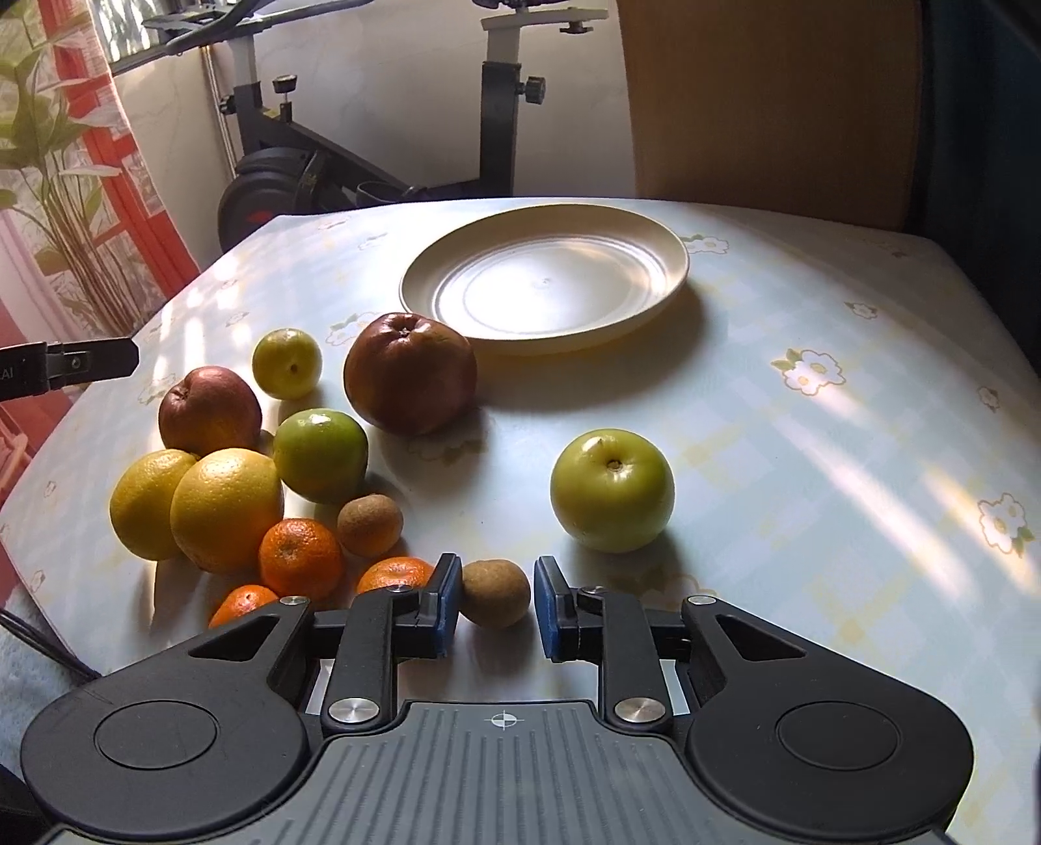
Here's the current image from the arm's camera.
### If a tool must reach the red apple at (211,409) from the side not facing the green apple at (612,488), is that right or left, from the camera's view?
left

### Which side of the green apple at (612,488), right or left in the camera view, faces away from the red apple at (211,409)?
right

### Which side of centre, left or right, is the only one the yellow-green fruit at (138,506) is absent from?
right

